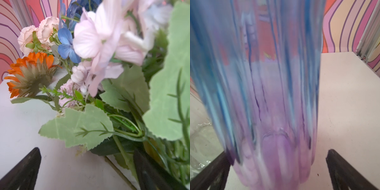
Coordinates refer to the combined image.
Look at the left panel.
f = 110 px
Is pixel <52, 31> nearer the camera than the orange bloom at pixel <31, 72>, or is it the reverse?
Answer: The orange bloom at pixel <31, 72>.
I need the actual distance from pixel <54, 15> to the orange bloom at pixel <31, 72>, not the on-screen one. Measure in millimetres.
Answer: 305 mm.
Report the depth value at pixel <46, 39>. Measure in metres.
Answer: 0.25 m.
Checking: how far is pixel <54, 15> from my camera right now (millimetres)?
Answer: 369 mm.
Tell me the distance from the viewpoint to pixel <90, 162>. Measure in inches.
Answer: 6 in.
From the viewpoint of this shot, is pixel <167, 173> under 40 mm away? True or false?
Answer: False.
